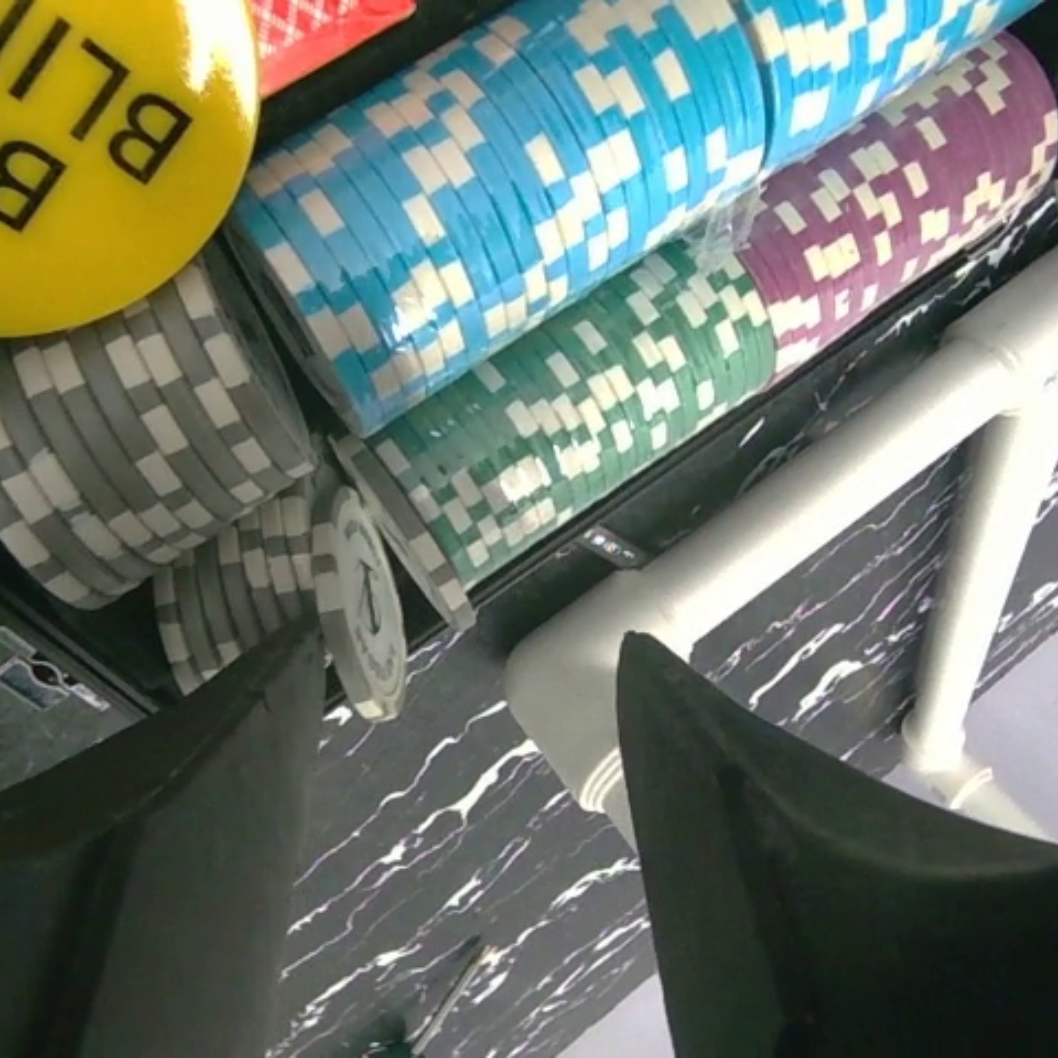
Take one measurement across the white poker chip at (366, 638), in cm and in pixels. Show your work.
Actual size ≈ 3.7 cm
Edge pixels: (331, 494), (387, 719)
Apparent size = √((387 − 331)² + (719 − 494)²) = 232 px
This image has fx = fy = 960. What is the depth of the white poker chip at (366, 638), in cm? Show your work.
Distance from the camera = focal length × actual size / apparent size = 960 × 3.7 / 232 = 15.3 cm
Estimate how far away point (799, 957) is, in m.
0.070
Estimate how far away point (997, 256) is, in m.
0.281
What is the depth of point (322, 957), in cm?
33.8
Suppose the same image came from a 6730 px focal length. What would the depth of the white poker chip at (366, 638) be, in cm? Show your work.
Distance from the camera = focal length × actual size / apparent size = 6730 × 3.7 / 232 = 107.3 cm
